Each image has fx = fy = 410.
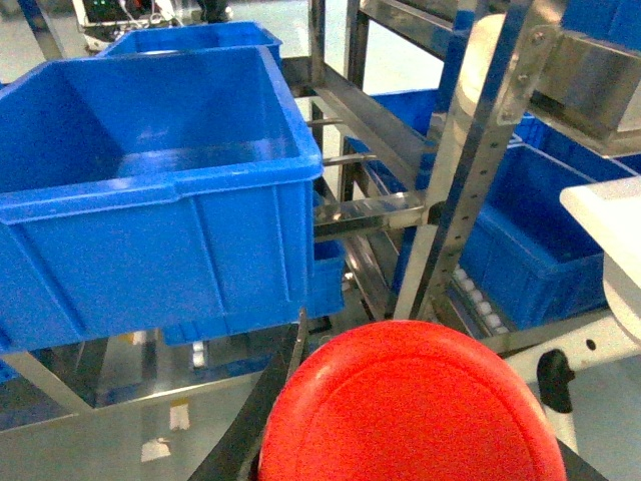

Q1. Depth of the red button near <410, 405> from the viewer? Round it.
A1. The distance from the camera to the red button near <410, 405> comes out to 0.06 m.

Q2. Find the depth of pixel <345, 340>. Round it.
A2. The depth of pixel <345, 340> is 0.07 m.

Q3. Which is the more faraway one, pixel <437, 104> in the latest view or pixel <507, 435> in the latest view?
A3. Measured from the camera, the farther of pixel <437, 104> in the latest view and pixel <507, 435> in the latest view is pixel <437, 104> in the latest view.

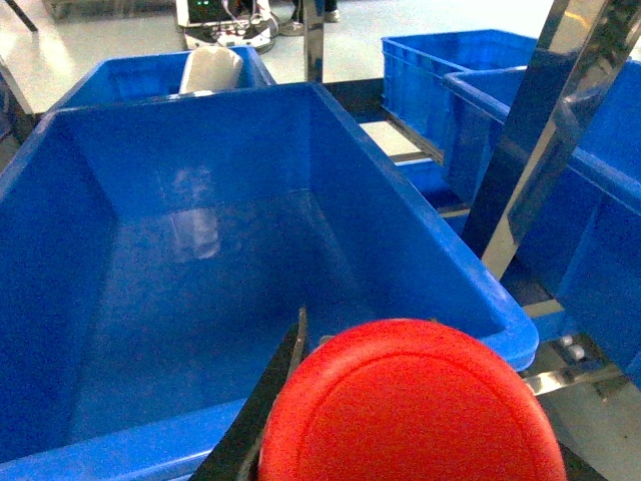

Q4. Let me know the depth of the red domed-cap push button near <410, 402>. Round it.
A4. Looking through the camera, the red domed-cap push button near <410, 402> is about 0.06 m away.

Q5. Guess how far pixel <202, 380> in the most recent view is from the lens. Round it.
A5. As far as I can tell, pixel <202, 380> in the most recent view is 0.40 m from the camera.

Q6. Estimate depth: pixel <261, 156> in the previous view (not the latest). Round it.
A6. The distance from the camera to pixel <261, 156> in the previous view (not the latest) comes out to 0.74 m.

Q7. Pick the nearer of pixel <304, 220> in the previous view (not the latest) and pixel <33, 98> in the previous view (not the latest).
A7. Between pixel <33, 98> in the previous view (not the latest) and pixel <304, 220> in the previous view (not the latest), the nearer to the camera turns out to be pixel <304, 220> in the previous view (not the latest).

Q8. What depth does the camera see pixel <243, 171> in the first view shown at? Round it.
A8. The depth of pixel <243, 171> in the first view shown is 0.31 m.

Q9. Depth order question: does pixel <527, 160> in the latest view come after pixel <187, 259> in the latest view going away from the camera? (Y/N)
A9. N.

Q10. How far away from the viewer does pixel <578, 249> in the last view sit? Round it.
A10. The estimated depth of pixel <578, 249> in the last view from the camera is 0.41 m.

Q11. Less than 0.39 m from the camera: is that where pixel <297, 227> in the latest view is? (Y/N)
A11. N.

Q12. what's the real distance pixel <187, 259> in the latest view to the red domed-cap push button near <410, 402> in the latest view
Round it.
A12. The distance from pixel <187, 259> in the latest view to the red domed-cap push button near <410, 402> in the latest view is 0.52 m.

